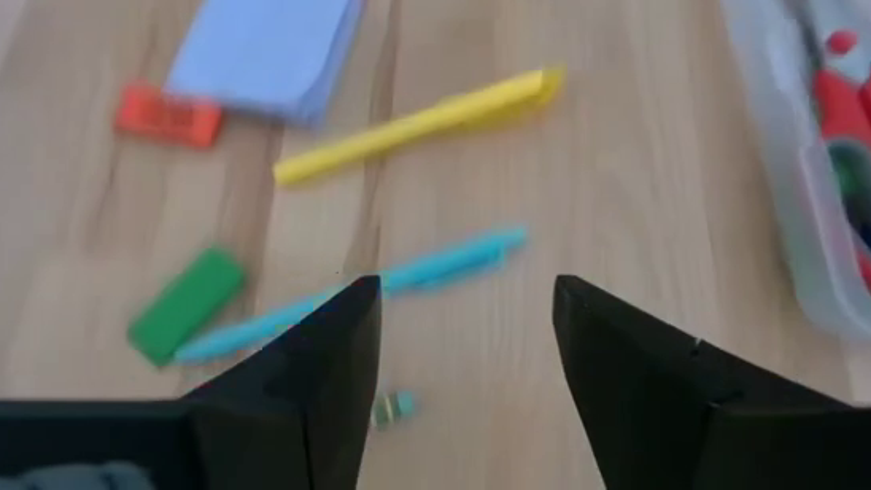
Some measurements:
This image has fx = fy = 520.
To fix the centring error on the green eraser, should the camera be rotated left or right? -> left
After spinning the image a full circle, would the green eraser lie right or left of centre? -> left
